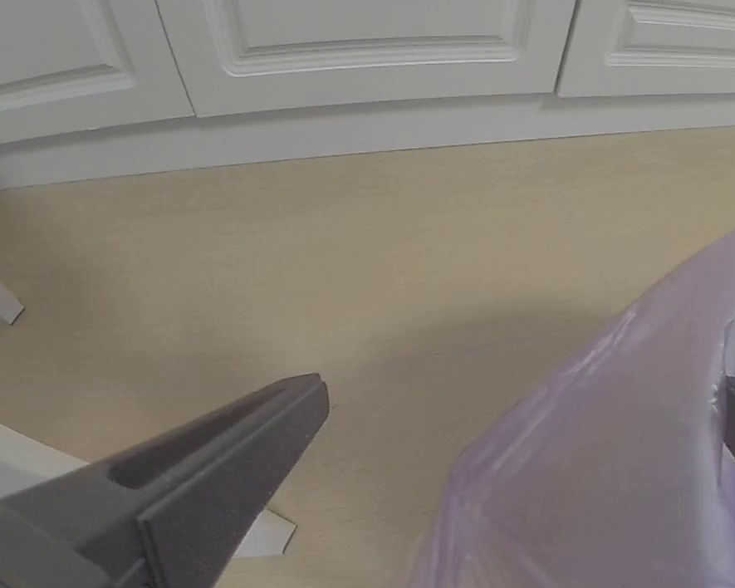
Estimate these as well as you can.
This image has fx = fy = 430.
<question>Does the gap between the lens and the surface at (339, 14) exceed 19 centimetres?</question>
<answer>yes</answer>
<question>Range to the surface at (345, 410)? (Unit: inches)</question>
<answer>From the lens, the surface at (345, 410) is about 14.8 inches away.</answer>
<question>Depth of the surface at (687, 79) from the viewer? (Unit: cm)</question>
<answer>From where the picture was taken, the surface at (687, 79) is about 38.9 centimetres away.</answer>
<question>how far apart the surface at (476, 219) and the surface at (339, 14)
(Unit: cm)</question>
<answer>The distance separating the surface at (476, 219) and the surface at (339, 14) is roughly 25.2 centimetres.</answer>
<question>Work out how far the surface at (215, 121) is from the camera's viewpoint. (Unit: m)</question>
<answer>The camera is separated from the surface at (215, 121) by 0.461 metres.</answer>
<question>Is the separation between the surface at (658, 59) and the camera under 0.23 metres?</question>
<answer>no</answer>
